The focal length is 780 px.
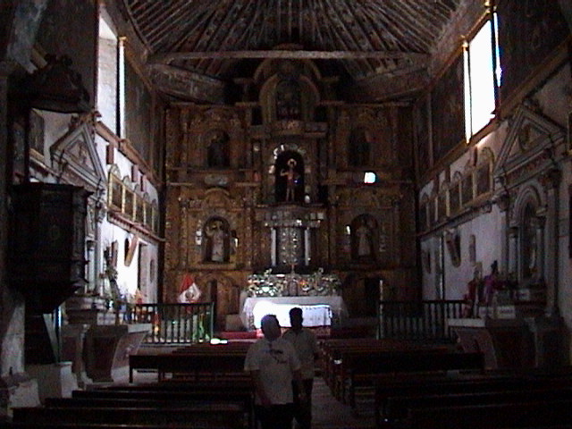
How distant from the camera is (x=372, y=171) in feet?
90.4

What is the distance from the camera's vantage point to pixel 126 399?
6898 millimetres

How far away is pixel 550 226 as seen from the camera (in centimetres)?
1476

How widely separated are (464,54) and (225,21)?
847 centimetres

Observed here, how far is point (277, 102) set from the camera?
27.7m

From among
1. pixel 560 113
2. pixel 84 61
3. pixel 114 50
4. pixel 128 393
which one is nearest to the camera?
pixel 128 393

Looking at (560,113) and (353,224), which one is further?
(353,224)

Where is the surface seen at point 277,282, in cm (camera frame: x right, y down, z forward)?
(-27, 219, 2508)

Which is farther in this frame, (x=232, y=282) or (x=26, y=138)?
(x=232, y=282)

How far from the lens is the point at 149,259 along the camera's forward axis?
2525 cm

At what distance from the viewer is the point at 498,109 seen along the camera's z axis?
17.9 m

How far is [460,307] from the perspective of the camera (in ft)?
65.1

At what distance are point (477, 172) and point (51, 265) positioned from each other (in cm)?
1227

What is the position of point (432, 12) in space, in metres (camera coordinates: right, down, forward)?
(4.22, -5.85, 22.58)

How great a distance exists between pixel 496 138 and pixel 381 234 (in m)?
9.41

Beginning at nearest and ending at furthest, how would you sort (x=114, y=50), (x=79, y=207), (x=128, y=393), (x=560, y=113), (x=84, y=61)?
(x=128, y=393) → (x=79, y=207) → (x=560, y=113) → (x=84, y=61) → (x=114, y=50)

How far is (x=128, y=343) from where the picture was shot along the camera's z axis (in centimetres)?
1567

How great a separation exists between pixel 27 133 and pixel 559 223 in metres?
9.42

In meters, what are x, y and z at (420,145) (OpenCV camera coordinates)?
(4.65, -2.39, 27.02)

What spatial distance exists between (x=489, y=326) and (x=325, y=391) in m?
3.17

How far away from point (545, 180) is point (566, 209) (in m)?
0.97

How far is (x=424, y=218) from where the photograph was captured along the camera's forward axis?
26.4 m

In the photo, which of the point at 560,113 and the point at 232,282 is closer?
the point at 560,113
